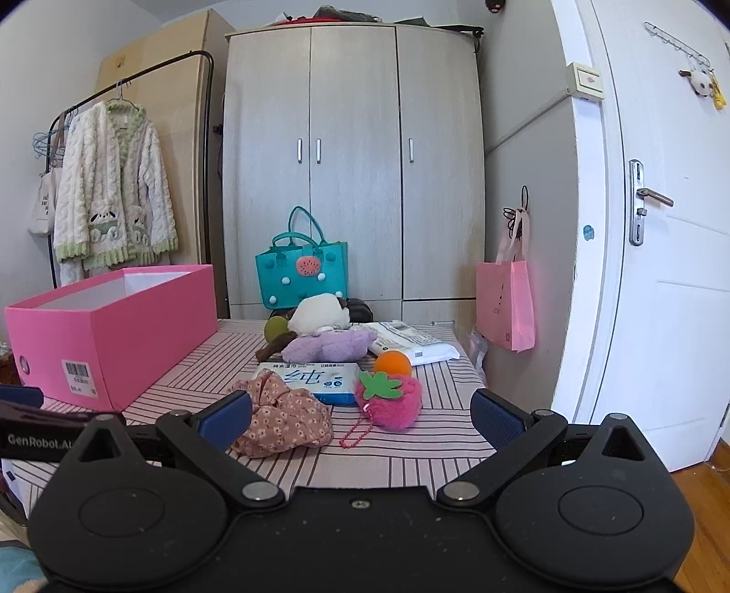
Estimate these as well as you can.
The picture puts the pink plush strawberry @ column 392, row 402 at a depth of 273 millimeters.
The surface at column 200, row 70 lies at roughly 1136 millimeters from the camera.
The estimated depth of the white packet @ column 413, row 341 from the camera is 434 millimeters.
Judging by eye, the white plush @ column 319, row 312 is 436 millimeters from the camera.
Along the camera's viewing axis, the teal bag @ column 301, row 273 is 1118 millimeters out.
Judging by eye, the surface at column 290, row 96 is 1120 millimeters from the camera.
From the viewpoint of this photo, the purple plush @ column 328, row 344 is 384 millimeters away.
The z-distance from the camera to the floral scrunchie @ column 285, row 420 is 239 millimeters.
